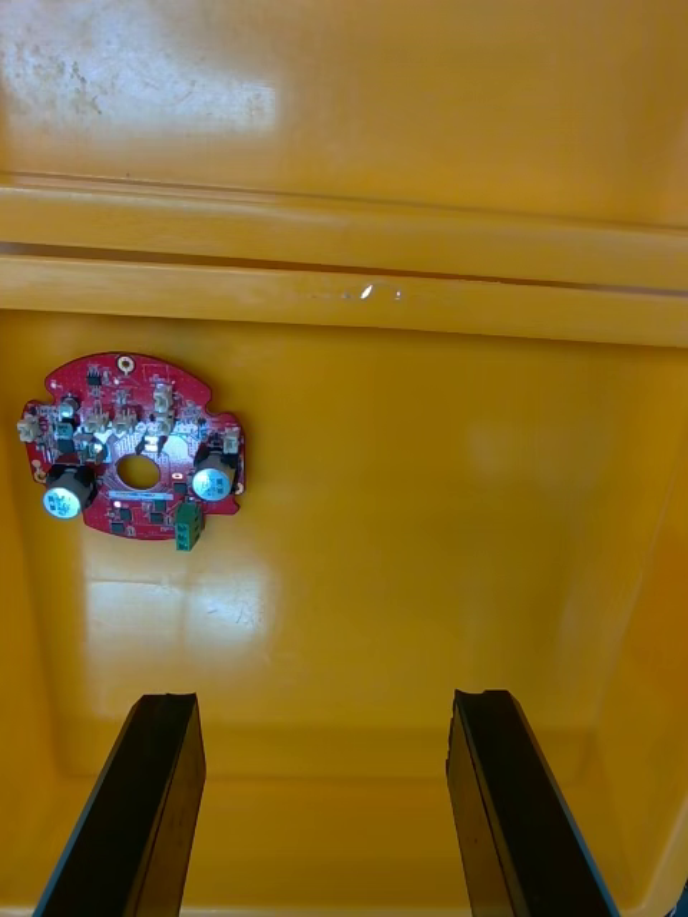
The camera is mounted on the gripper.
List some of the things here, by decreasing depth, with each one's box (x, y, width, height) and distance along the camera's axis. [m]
1. red circuit board: [22, 352, 223, 188], 0.225 m
2. yellow plastic bin: [0, 0, 688, 917], 0.158 m

